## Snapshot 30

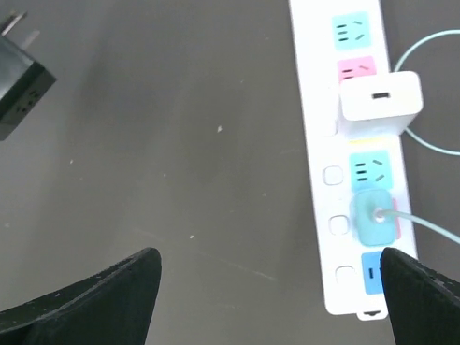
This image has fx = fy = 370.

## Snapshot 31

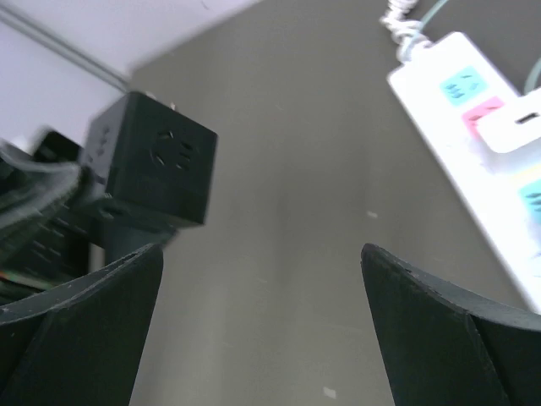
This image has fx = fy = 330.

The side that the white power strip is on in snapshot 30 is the right.
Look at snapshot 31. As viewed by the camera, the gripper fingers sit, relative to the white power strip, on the left.
